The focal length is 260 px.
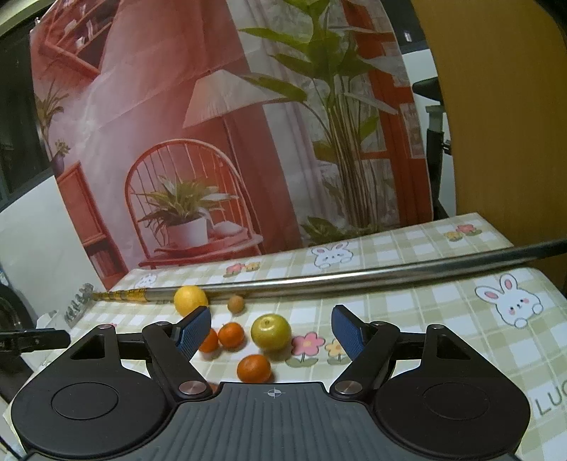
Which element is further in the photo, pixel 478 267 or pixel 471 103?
pixel 471 103

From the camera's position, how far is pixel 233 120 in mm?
617

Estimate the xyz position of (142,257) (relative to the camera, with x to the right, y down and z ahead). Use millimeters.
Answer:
(-457, 33, 861)

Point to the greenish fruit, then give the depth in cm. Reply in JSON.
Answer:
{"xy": [270, 332], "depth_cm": 28.5}

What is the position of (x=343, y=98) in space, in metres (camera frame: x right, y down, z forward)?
(0.171, -0.361, 0.552)

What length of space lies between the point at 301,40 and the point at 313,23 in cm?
5.8

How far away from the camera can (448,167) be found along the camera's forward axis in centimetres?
76.2

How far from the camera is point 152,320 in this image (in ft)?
1.455

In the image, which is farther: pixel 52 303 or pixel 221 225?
pixel 52 303

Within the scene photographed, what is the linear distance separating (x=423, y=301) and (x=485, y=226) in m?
0.251

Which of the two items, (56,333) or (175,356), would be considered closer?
(175,356)

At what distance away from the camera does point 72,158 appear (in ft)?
2.332

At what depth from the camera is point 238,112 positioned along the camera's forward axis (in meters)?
0.605

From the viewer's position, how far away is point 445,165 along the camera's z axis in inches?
30.14

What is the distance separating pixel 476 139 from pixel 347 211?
39.1 cm

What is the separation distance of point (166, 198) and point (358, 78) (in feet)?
2.058

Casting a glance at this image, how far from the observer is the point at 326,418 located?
45mm

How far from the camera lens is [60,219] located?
3.588 ft
